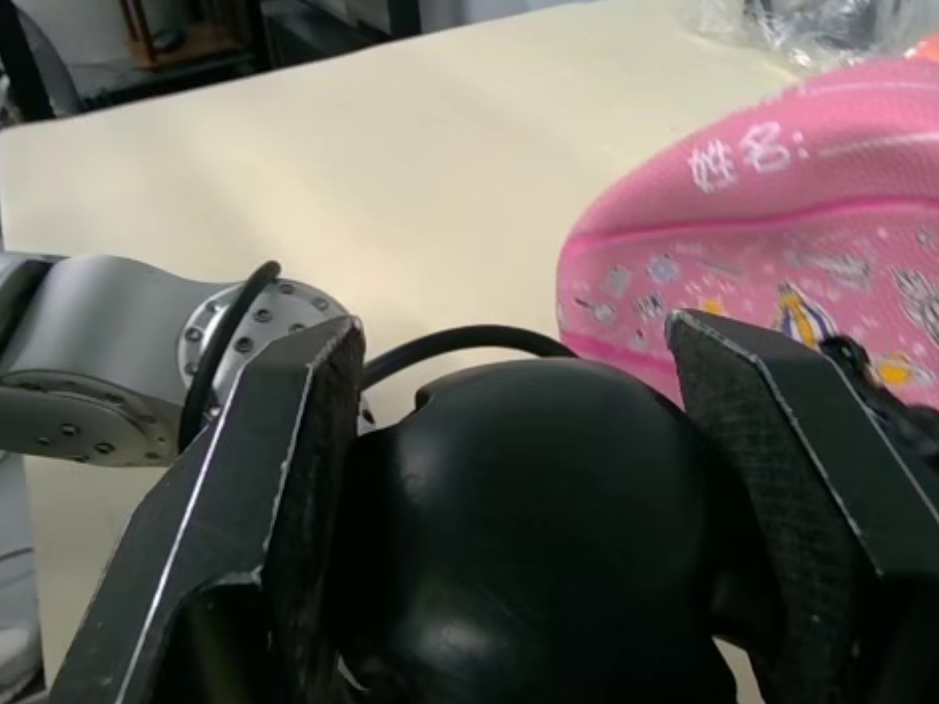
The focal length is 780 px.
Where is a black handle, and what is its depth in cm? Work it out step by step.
Pixel: (550, 563)
Edge pixels: (343, 587), (725, 556)
Apparent size = √((725 − 343)² + (587 − 556)²) = 383 px
Physical size ≈ 3.6 cm
Distance = focal length × physical size / apparent size = 780 × 3.6 / 383 = 7.3 cm
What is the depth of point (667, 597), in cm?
6.7
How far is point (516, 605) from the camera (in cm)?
6.6
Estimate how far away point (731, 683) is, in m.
0.07
